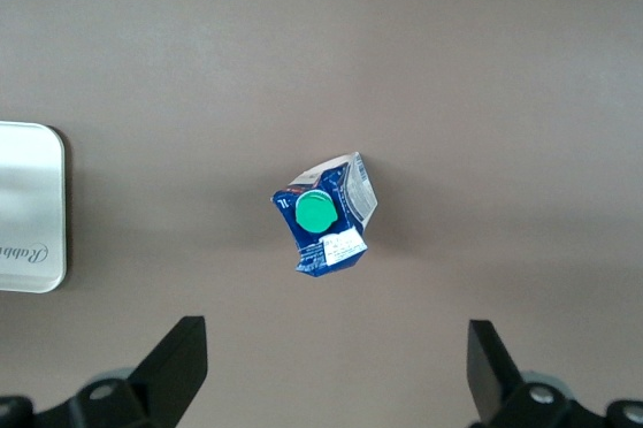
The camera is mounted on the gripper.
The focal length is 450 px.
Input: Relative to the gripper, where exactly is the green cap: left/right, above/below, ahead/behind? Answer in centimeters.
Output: Left: 3.1 centimeters, up: 0.7 centimeters, forward: 19.1 centimeters.
